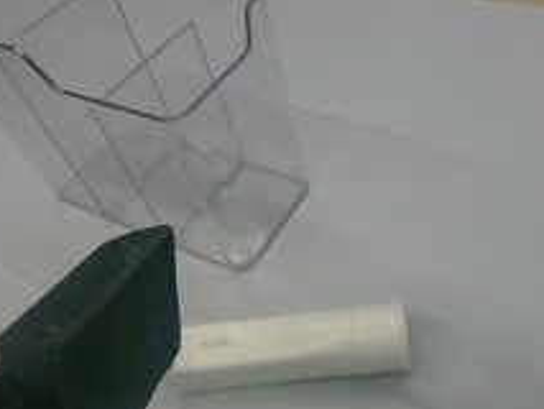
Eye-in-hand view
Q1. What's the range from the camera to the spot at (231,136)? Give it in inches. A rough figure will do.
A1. About 8 in.

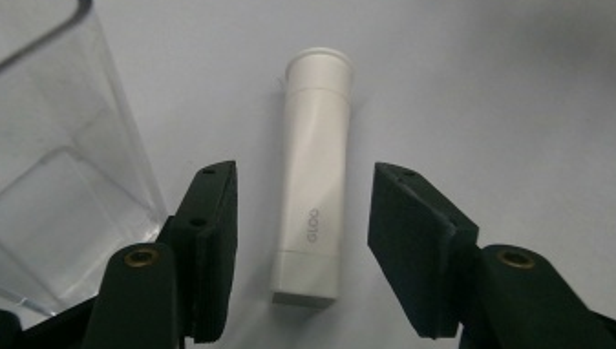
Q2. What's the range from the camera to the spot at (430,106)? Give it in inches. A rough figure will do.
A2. About 7 in.

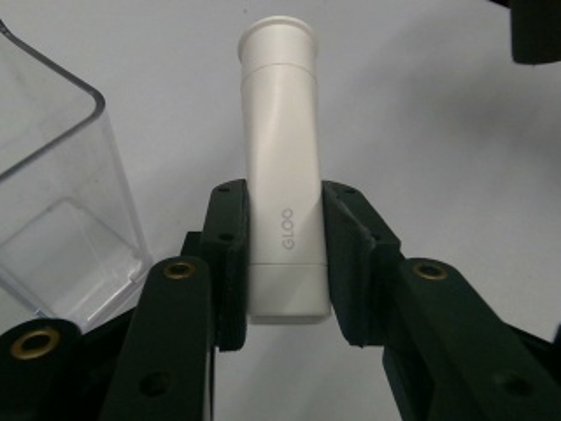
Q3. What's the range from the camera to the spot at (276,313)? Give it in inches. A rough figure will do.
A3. About 3 in.

